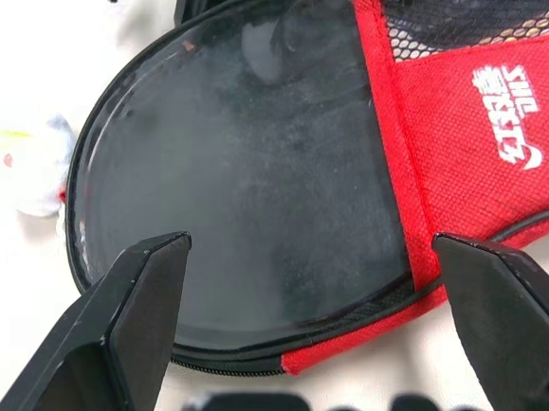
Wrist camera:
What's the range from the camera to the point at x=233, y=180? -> 160 mm
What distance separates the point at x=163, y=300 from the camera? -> 81 mm
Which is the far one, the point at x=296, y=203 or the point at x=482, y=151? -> the point at x=296, y=203
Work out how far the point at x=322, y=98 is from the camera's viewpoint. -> 157 mm
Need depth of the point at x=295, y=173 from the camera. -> 148 mm
